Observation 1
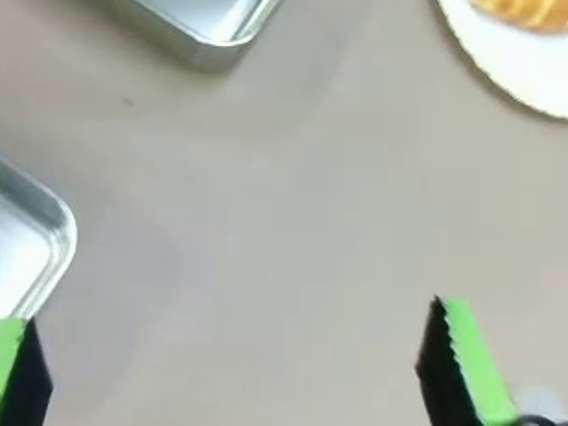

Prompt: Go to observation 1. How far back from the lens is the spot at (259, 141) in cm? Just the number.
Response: 44.7

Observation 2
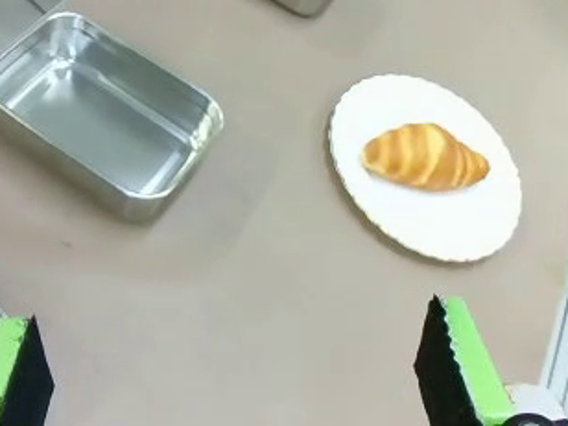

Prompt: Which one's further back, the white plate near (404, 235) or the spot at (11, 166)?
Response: white plate near (404, 235)

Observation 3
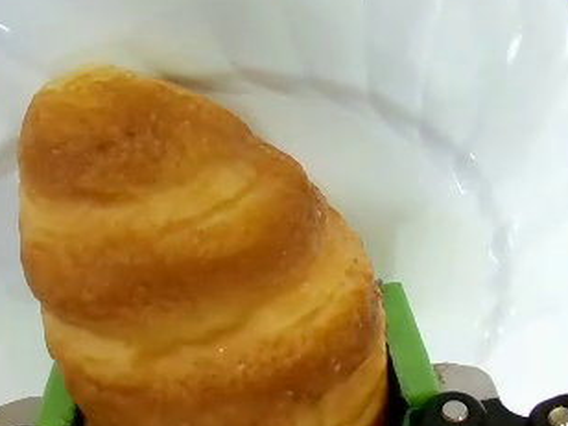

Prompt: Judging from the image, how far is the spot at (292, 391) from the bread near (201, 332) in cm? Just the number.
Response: 1.8

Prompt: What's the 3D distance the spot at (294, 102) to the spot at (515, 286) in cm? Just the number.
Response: 7.7

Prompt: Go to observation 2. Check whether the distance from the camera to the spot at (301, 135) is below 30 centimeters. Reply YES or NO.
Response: NO

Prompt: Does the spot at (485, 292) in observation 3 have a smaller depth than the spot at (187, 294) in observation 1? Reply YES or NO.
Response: YES

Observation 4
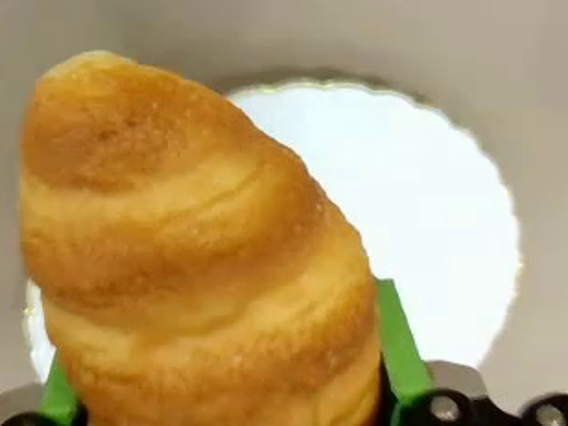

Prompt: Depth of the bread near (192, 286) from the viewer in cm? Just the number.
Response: 9.2

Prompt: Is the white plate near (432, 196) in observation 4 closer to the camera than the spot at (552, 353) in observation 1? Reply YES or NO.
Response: YES

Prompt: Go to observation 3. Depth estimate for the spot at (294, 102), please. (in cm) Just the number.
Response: 11.9

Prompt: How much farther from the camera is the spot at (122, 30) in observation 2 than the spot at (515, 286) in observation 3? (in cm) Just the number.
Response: 48.0

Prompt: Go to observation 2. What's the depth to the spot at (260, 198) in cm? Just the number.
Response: 59.7

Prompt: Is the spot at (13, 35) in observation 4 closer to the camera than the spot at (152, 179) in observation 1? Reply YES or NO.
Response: YES

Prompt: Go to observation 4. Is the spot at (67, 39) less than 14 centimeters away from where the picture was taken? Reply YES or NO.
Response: NO

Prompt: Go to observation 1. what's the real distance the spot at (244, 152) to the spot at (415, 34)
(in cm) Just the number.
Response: 17.8

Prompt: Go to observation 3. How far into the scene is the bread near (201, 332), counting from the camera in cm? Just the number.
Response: 9.7

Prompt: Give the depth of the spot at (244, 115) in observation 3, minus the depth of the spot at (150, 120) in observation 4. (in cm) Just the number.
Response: 3.0

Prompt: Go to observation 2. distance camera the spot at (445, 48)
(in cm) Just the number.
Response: 80.9

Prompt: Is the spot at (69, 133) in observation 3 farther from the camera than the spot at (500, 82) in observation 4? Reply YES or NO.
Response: NO

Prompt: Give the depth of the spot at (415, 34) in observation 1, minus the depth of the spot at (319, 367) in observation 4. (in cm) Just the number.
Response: 40.7

